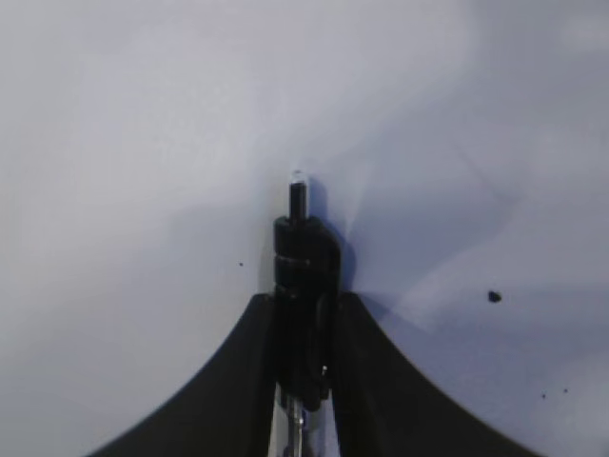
Input: Can you tell how far the black pen @ (302, 258) is from the camera? Measure in cm.
Output: about 11 centimetres
Input: At what distance from the camera does the spot at pixel (136, 310) appear? Measure in cm.
Output: about 13 centimetres
Input: Of the spot at pixel (364, 405) and the spot at pixel (399, 91), which sits deeper in the scene?
Output: the spot at pixel (399, 91)
Input: Order the spot at pixel (374, 142) and the spot at pixel (36, 345) by distance to the camera: which is closest?
Output: the spot at pixel (374, 142)
Input: Depth of the spot at pixel (256, 246) from the viewer? Measure in cm.
Output: about 12 centimetres
